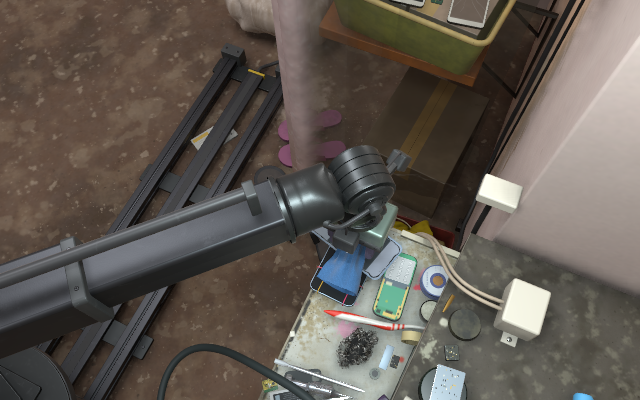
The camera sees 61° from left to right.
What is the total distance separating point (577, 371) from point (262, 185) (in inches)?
18.58

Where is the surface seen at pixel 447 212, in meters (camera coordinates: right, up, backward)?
(0.370, -0.036, -1.562)

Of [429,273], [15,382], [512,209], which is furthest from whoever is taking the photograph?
[15,382]

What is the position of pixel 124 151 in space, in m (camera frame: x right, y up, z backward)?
(-0.610, 0.151, -1.680)

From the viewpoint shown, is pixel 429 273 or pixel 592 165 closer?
pixel 592 165

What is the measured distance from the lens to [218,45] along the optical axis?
6.089 feet

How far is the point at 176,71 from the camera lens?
1812 millimetres

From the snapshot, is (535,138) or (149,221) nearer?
(149,221)

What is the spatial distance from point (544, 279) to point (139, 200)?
116.8cm

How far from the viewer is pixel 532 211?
67.4cm

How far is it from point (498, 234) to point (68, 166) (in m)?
1.375

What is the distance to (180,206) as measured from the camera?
156.3 cm

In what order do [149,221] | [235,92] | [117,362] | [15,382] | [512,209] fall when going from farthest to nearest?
[235,92] > [117,362] > [15,382] > [512,209] > [149,221]

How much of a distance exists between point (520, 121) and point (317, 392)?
2.277 ft

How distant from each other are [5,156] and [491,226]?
1511 mm

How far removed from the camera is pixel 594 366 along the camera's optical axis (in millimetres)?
699

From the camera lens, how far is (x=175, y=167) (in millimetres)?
1651

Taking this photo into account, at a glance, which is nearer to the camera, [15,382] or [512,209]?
[512,209]

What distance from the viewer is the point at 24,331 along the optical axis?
55.8 centimetres

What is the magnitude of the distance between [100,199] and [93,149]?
0.182 m

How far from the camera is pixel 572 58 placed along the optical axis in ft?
2.349

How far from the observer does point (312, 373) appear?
775 millimetres

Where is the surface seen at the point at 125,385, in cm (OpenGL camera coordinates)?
(-49.7, -47.4, -137.7)
